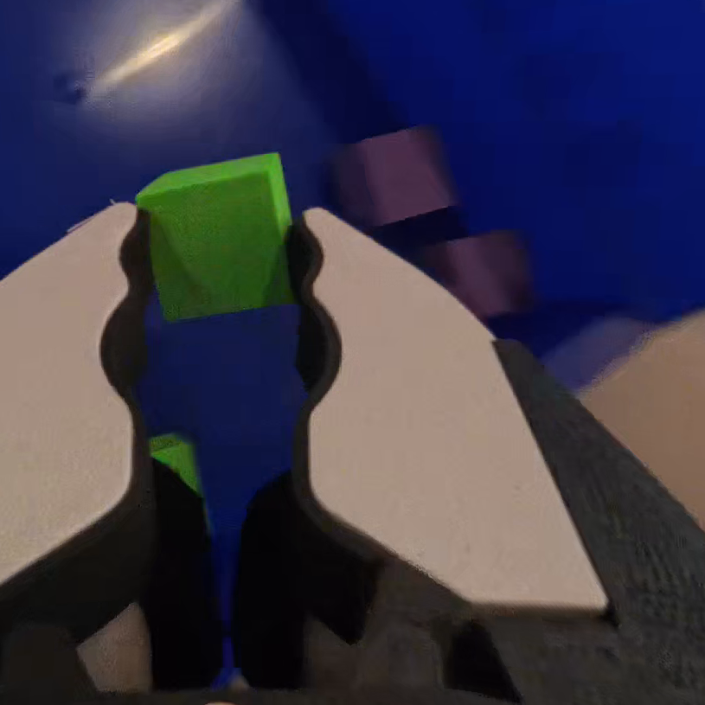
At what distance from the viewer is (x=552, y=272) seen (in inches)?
8.63

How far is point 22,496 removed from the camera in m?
0.070

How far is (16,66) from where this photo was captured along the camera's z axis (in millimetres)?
183

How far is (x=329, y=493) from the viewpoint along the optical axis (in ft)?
0.248

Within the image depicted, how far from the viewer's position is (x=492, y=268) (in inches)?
8.64

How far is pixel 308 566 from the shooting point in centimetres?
7.8

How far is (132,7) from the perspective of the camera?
197 mm
